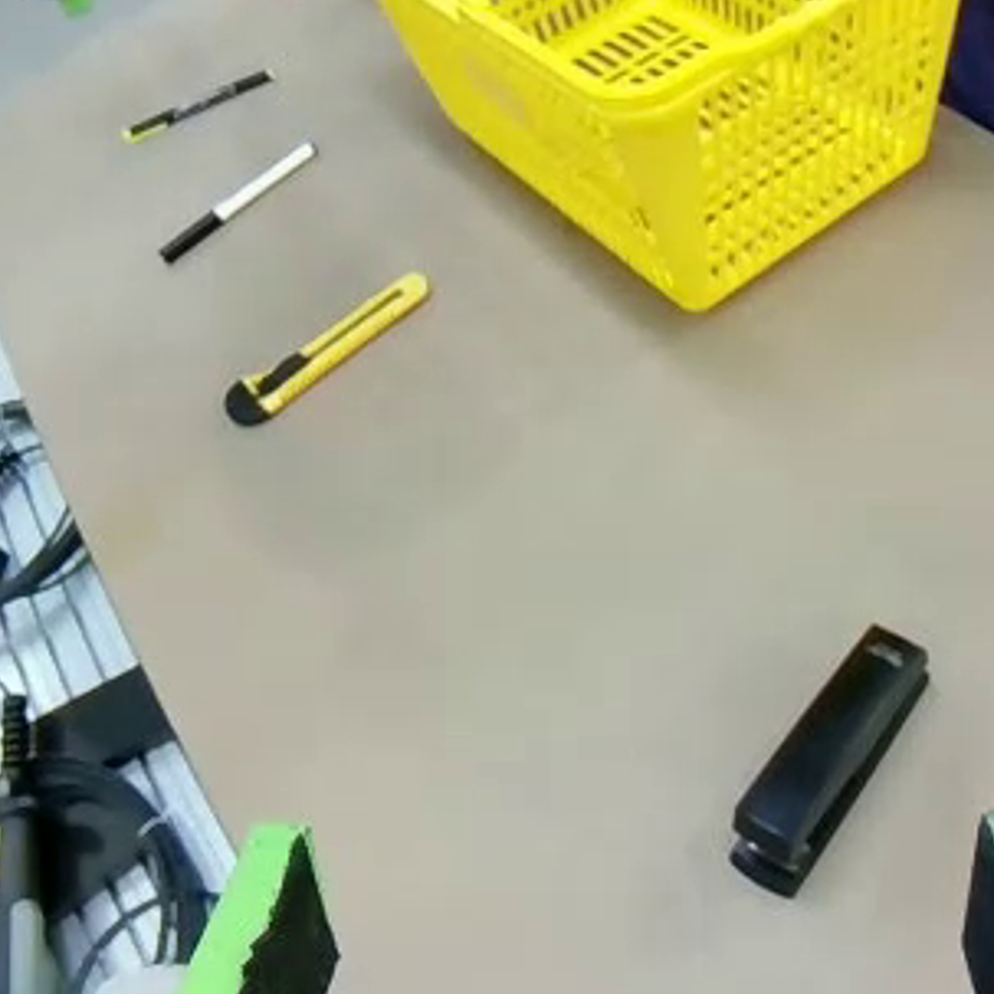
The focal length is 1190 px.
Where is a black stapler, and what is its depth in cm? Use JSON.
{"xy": [802, 798], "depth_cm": 45.8}
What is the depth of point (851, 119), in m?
0.606
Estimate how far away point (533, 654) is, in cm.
56.7
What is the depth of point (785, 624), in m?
0.552
